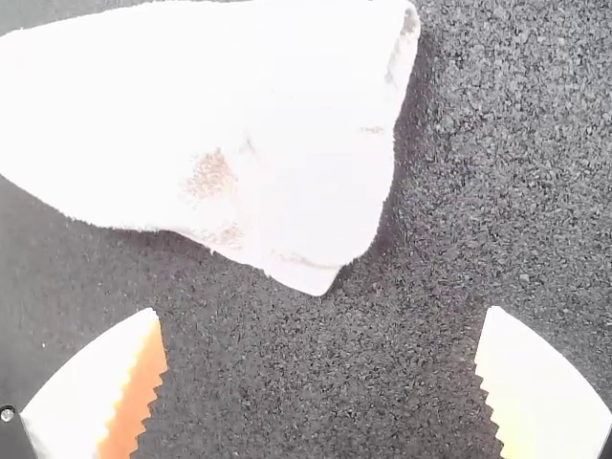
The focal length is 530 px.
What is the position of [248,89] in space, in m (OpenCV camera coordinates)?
(-0.026, -0.060, 0.202)

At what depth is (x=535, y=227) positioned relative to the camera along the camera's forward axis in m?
0.149

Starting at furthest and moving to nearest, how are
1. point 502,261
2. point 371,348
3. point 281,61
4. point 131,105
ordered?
1. point 131,105
2. point 281,61
3. point 371,348
4. point 502,261

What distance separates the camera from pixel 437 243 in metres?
0.165

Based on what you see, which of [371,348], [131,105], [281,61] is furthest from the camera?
[131,105]

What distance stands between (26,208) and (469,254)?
10.84 inches

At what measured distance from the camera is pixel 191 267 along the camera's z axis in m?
0.217

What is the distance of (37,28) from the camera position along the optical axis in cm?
31.9

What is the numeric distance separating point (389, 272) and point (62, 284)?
0.636ft

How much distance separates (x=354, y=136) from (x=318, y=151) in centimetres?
1.3

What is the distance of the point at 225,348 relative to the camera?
0.676 ft

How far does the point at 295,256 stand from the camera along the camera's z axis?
17.9 centimetres

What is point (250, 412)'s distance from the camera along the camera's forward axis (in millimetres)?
198

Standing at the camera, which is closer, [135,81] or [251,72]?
[251,72]

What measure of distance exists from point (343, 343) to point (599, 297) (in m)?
0.089

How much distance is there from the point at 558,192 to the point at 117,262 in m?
0.199

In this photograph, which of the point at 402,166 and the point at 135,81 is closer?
the point at 402,166

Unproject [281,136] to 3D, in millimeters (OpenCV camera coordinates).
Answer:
(-11, -37, 188)

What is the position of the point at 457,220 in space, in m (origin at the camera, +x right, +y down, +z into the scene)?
(0.046, -0.006, 0.162)

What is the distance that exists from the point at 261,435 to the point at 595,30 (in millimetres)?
195

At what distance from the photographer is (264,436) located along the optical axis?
19.4 centimetres

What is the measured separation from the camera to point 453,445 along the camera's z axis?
6.17 inches

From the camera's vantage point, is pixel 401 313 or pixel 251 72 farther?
pixel 251 72
